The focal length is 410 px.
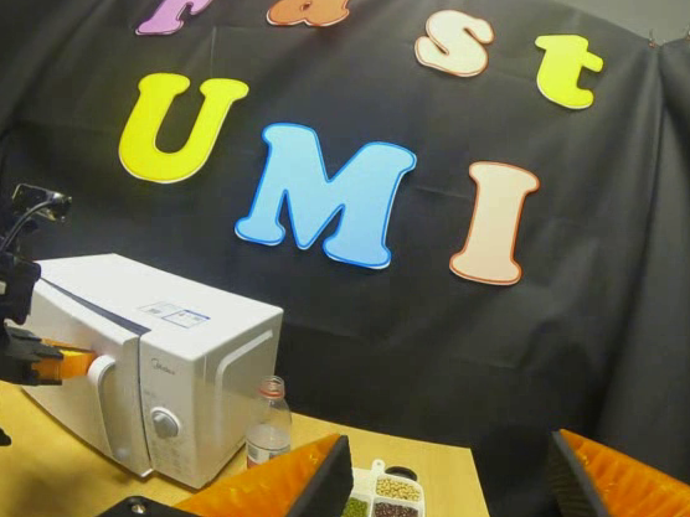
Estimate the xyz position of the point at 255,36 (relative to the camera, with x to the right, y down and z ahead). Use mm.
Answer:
(-270, -630, 855)

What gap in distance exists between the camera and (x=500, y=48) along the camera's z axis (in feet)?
2.586

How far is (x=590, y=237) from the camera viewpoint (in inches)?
29.10

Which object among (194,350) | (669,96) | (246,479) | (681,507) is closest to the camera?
(681,507)

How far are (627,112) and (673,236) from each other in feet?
1.276

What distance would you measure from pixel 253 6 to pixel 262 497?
3.798ft

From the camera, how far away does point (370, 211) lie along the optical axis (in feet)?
2.727

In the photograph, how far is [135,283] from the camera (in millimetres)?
606

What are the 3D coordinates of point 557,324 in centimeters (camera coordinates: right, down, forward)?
(45.3, 16.2, 75.1)

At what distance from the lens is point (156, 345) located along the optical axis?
1.332 feet

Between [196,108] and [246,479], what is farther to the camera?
[196,108]

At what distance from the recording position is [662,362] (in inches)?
20.21

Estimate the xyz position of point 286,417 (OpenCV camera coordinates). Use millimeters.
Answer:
(-85, 223, 465)

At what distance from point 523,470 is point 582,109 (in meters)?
1.014

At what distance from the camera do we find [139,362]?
41.2 centimetres

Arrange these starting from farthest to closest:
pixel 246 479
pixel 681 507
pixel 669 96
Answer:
pixel 669 96
pixel 246 479
pixel 681 507

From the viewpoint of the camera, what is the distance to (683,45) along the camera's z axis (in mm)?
560

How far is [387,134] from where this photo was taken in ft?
2.708

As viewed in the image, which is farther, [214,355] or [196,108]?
[196,108]

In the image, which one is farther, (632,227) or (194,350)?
(632,227)

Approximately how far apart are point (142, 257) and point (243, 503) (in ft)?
3.064

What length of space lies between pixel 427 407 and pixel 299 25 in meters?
1.085

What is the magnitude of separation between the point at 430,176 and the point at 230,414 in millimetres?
641
